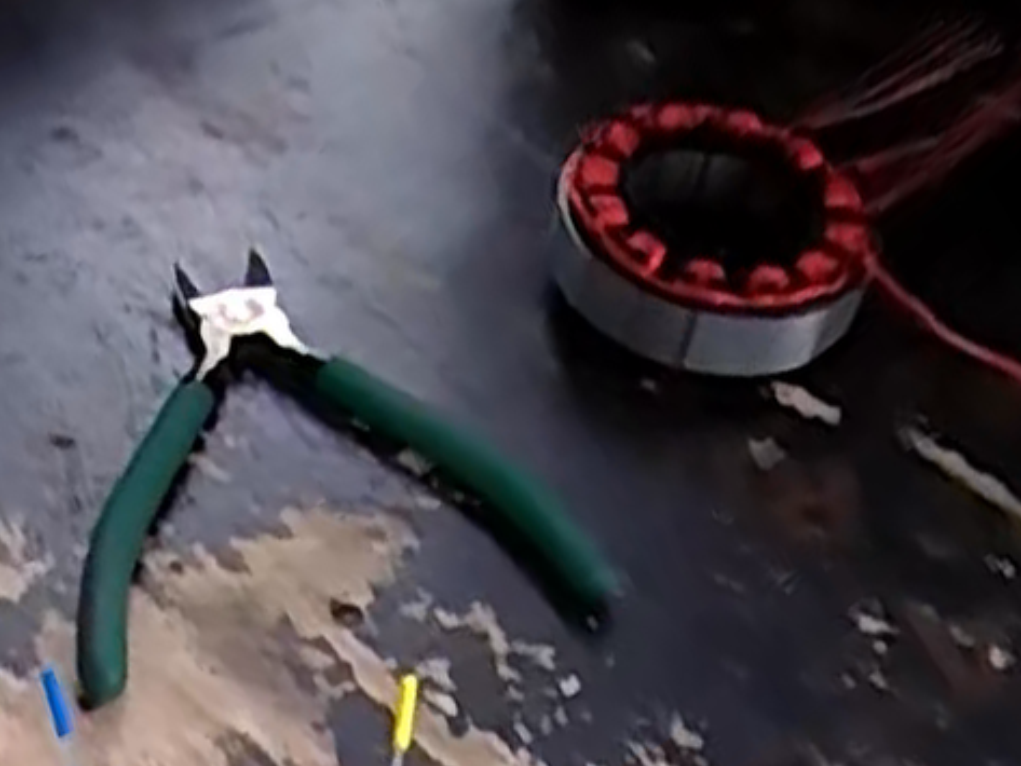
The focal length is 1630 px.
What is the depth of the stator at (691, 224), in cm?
46.8
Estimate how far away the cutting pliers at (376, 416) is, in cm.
42.9
